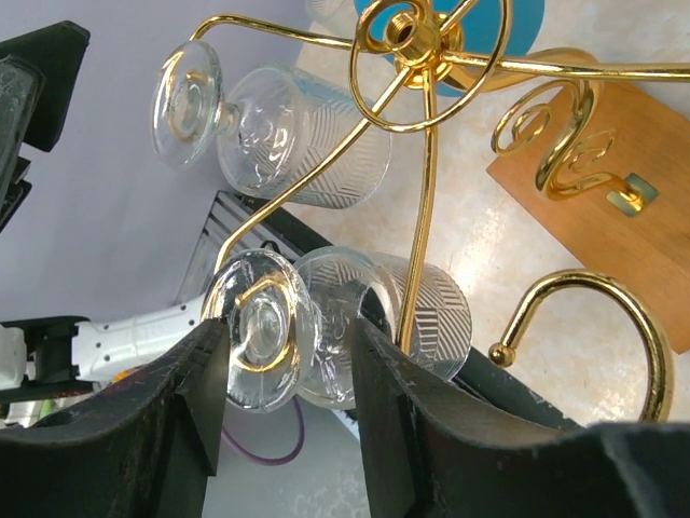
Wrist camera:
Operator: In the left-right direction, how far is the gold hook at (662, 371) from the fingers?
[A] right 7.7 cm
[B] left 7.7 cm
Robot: A
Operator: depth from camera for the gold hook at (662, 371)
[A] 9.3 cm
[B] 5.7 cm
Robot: A
